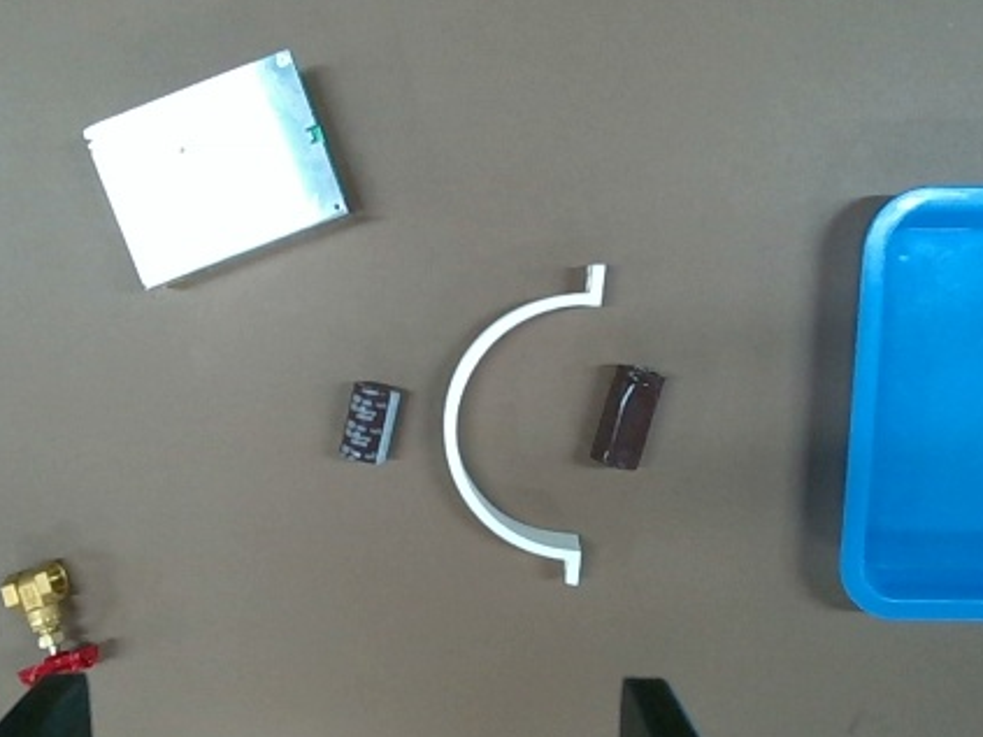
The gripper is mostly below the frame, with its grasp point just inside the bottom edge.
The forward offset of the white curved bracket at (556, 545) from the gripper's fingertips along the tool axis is 39.8 cm.
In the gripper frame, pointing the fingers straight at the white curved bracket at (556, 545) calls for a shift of 10.0 cm to the right and 7.2 cm down.
